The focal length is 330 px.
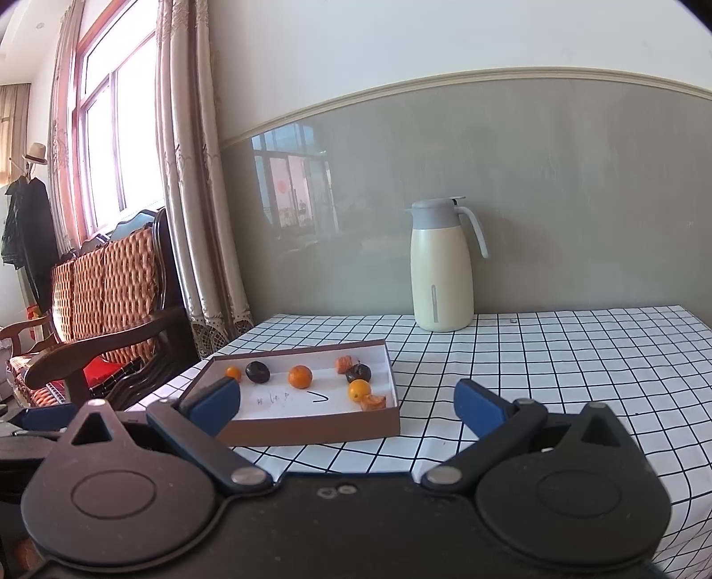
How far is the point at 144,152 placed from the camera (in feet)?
3.91

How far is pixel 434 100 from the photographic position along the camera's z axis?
2.089 feet

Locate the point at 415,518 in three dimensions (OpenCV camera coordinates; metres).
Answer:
(0.011, 0.036, 0.046)

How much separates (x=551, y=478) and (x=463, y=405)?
0.229 ft

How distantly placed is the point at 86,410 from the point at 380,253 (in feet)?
2.52

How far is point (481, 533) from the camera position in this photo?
0.132ft

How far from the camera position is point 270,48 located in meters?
0.74

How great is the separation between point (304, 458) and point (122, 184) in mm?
1650

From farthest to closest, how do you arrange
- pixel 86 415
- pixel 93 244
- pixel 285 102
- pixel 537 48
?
pixel 93 244 → pixel 285 102 → pixel 537 48 → pixel 86 415

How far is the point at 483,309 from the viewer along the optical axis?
0.74 m

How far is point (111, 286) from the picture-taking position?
1.11 metres

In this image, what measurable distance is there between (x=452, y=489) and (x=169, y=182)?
1016mm

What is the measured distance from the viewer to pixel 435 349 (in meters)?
0.62

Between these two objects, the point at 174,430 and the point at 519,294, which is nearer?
the point at 174,430

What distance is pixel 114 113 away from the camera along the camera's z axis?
120.6 cm

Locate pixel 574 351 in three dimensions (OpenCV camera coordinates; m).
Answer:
(0.410, 0.091, 0.496)

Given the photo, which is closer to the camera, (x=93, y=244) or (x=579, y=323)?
(x=579, y=323)
